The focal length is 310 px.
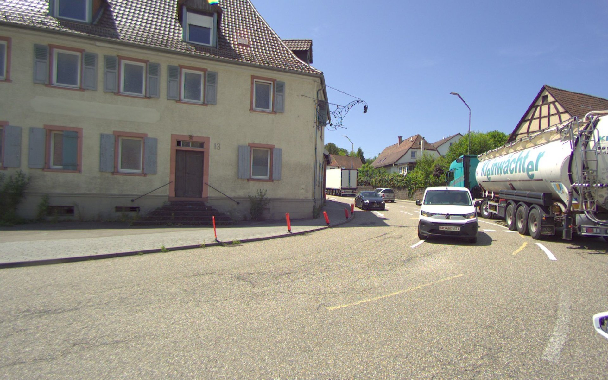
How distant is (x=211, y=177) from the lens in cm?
1420

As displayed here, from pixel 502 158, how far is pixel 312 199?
9.18 m

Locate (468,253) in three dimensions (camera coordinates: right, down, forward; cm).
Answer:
(418, 152, 804)

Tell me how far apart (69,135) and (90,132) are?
28.2 inches

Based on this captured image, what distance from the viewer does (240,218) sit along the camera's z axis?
14509 millimetres

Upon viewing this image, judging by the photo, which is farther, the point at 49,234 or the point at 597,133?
the point at 49,234

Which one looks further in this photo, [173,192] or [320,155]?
[320,155]

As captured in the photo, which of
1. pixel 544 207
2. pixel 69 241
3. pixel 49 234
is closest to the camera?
pixel 69 241

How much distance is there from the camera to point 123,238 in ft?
28.3

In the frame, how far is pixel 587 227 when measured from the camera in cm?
817

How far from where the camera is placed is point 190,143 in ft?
46.2

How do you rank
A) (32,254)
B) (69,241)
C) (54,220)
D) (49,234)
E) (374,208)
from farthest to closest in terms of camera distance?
(374,208) > (54,220) > (49,234) > (69,241) > (32,254)

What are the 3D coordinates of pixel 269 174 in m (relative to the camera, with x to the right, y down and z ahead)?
(-1.76, -0.84, 15.04)

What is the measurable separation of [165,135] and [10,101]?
5414mm

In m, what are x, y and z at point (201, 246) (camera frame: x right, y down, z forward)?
(-2.85, 1.42, 8.47)

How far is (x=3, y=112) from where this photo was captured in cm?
1167

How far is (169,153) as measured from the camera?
44.7ft

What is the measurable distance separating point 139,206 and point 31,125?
188 inches

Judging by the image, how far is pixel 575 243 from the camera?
9.55 metres

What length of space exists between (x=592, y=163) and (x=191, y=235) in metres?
11.4

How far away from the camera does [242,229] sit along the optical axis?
11.2 meters

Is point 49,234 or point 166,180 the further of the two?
point 166,180

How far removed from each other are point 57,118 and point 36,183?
2.55 meters
